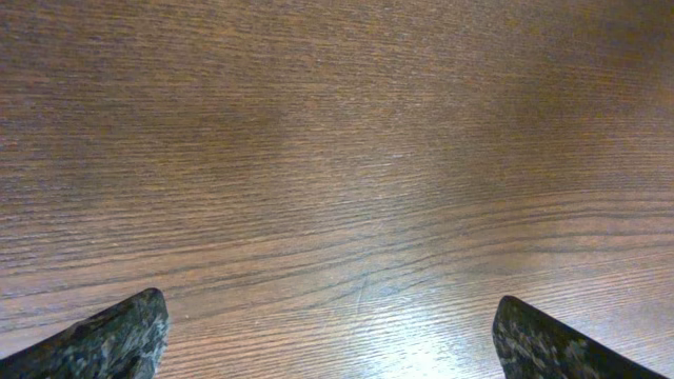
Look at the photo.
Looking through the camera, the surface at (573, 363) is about 6.7cm away.
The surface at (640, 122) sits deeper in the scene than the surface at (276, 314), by 6.7cm.
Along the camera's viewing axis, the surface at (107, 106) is 12.6cm out.
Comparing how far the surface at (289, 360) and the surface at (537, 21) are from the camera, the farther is the surface at (537, 21).
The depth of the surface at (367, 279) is 16.4cm.
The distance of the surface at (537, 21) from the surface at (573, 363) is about 18.5cm.
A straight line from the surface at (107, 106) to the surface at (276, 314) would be 10.7cm long.
